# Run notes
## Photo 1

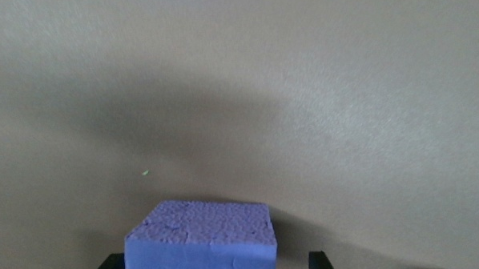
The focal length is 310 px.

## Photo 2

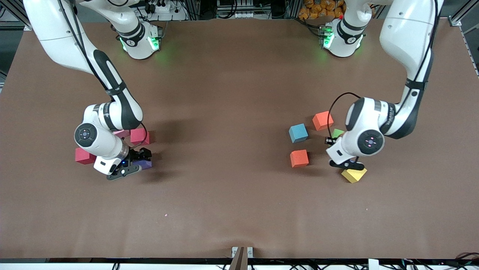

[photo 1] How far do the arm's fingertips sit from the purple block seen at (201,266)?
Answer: It's 0.048 m.
